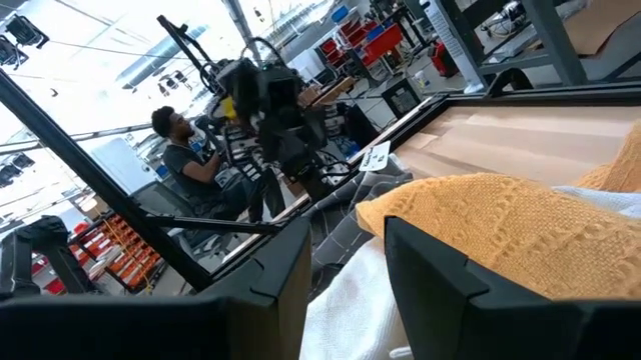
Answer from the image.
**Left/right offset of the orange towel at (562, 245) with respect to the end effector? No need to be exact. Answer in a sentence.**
The left-right offset of the orange towel at (562, 245) with respect to the end effector is 12 cm right.

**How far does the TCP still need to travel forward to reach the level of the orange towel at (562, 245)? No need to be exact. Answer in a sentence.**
The along-axis distance from the fingertips to the orange towel at (562, 245) works out to 5 cm.

